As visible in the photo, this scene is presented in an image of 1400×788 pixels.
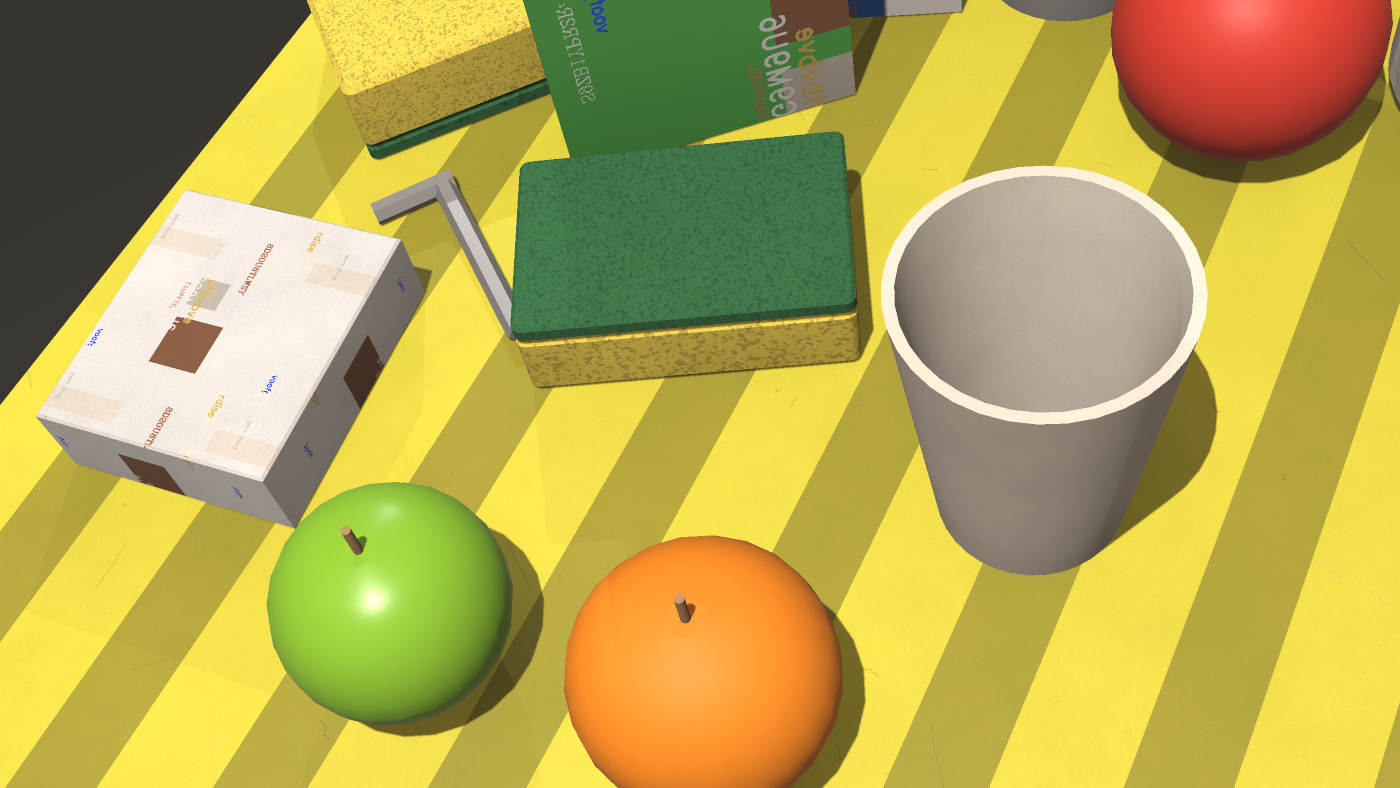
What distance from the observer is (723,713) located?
37.8 cm

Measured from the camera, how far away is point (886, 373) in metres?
0.487

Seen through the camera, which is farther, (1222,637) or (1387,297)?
(1387,297)

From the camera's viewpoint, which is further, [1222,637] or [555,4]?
[555,4]

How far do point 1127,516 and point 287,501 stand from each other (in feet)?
0.756

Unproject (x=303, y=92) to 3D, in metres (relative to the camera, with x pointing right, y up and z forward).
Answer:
(-0.135, 0.103, 0.581)

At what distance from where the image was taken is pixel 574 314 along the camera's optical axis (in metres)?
0.476

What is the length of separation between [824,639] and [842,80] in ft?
0.699

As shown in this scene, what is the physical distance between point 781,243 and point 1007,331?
0.073 meters

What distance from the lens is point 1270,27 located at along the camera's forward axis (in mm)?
457

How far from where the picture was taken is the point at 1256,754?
0.413 metres

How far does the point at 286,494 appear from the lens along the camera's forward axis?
0.476m

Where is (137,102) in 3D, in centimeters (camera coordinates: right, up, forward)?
(-52.4, 27.2, 158.9)

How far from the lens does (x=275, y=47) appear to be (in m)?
1.604

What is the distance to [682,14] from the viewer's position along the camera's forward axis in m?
0.499

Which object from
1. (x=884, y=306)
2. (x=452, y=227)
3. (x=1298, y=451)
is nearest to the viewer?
(x=884, y=306)

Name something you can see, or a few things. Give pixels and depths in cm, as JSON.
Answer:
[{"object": "box", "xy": [236, 355], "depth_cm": 48.7}, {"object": "cup", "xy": [1039, 338], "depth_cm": 44.5}]

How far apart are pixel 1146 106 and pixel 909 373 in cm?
15.6
